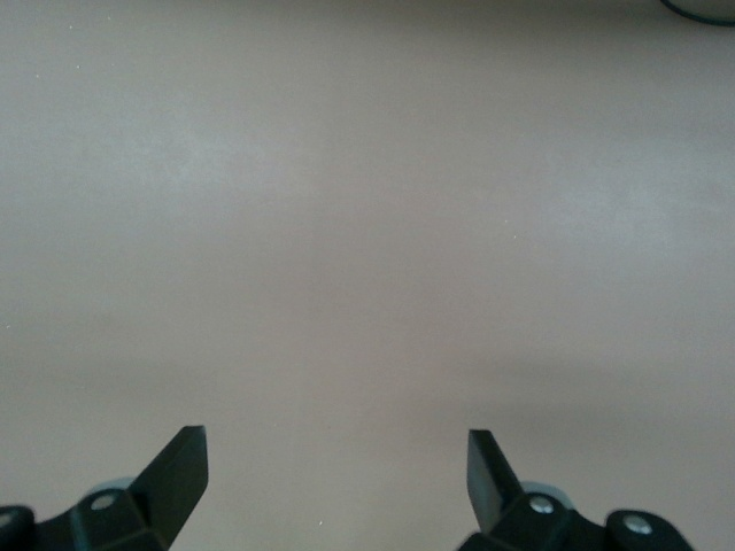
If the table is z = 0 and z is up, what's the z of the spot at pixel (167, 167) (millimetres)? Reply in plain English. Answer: It's 0 millimetres up.
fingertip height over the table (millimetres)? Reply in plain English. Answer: The drop is 432 millimetres.
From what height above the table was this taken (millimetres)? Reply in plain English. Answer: The camera is at 589 millimetres.
